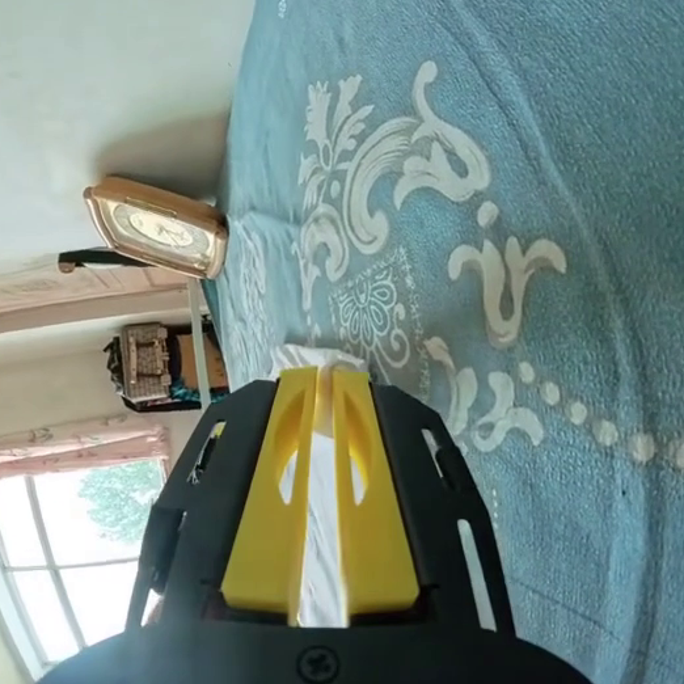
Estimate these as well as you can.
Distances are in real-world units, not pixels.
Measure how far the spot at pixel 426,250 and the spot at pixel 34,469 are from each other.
around 500.3 cm

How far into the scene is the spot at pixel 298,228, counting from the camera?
around 45.4 cm

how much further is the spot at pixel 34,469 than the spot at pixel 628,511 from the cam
around 313.0 cm

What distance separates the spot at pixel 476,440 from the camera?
around 20.0 cm

